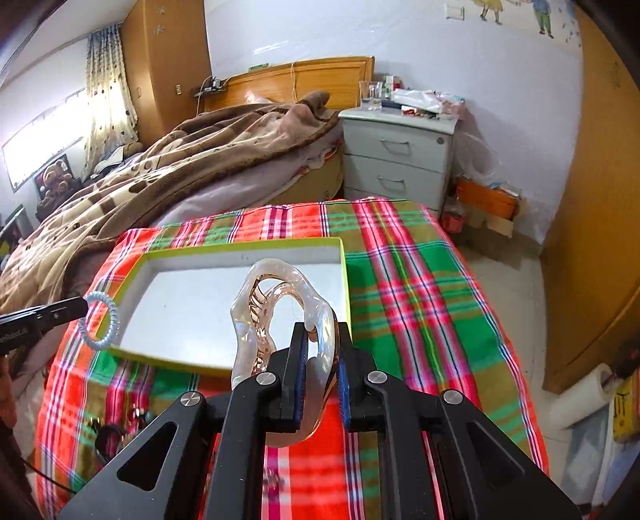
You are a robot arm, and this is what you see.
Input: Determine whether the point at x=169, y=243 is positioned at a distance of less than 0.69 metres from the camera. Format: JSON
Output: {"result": true}
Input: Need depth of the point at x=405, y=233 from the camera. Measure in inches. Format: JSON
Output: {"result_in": 12.4}
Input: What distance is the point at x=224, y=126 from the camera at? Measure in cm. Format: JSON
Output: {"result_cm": 109.0}
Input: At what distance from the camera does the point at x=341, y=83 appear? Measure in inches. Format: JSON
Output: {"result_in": 38.2}
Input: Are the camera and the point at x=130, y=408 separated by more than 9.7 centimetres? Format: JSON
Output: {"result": true}
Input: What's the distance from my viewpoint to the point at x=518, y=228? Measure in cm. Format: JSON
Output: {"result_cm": 97.4}
